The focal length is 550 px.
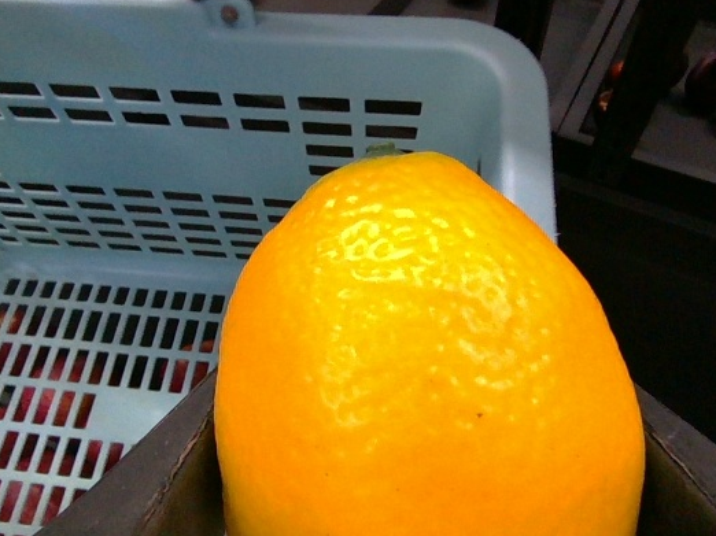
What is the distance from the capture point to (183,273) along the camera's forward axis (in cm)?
38.3

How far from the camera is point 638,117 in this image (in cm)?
63.5

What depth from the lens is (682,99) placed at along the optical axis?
0.930 m

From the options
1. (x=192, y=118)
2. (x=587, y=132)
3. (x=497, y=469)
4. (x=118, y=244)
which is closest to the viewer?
(x=497, y=469)

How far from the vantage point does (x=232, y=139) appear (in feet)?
0.883

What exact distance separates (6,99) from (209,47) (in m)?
0.113

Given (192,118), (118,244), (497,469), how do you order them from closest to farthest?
(497,469) < (192,118) < (118,244)

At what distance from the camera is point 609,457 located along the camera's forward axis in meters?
0.067

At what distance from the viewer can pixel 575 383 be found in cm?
6.7

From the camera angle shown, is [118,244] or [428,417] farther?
[118,244]

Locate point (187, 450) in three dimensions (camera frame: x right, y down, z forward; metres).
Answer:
(-0.023, 0.025, 0.074)

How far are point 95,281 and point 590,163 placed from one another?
0.599m

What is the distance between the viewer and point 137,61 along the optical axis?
0.238 metres

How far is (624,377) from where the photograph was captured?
7.3 cm

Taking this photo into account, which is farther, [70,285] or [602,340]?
[70,285]

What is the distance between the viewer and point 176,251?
14.68 inches

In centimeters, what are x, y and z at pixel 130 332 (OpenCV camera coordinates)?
(-15.6, 4.4, 37.9)

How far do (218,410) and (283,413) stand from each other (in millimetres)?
14

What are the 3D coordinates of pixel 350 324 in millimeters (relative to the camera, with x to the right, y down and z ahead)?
(-1, 7, 66)

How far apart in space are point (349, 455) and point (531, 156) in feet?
0.502

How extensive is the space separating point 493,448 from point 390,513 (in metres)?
0.014

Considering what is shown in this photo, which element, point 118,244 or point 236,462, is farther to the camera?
point 118,244

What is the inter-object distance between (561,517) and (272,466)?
34 millimetres
